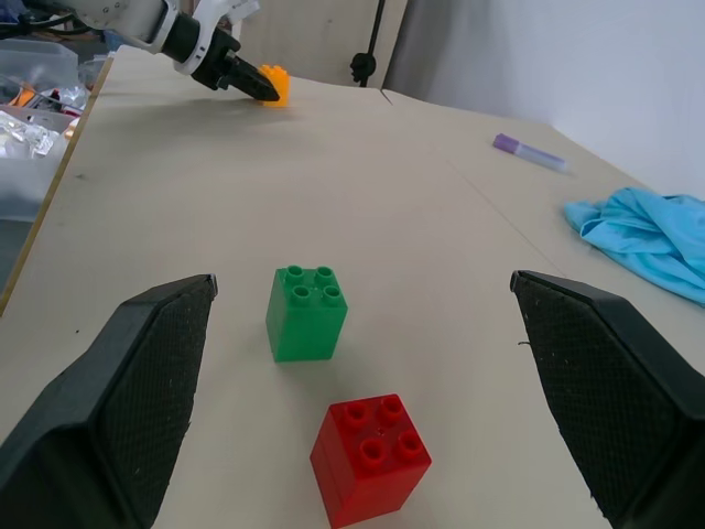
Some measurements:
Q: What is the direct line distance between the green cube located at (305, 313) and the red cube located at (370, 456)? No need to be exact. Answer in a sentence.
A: The vector from the green cube located at (305, 313) to the red cube located at (370, 456) has a length of 3 inches.
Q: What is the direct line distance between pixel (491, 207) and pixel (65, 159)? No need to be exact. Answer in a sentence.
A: The vector from pixel (491, 207) to pixel (65, 159) has a length of 16 inches.
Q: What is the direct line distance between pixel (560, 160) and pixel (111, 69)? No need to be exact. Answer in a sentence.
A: The vector from pixel (560, 160) to pixel (111, 69) has a length of 25 inches.
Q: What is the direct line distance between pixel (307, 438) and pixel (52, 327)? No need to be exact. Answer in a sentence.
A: The vector from pixel (307, 438) to pixel (52, 327) has a length of 5 inches.
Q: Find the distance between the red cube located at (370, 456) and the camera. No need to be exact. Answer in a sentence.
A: From the viewpoint of this photo, the red cube located at (370, 456) is 6 inches away.
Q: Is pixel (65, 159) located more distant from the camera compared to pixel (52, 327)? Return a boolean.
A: True
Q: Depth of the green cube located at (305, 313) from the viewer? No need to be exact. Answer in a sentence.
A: The distance from the camera to the green cube located at (305, 313) is 8 inches.
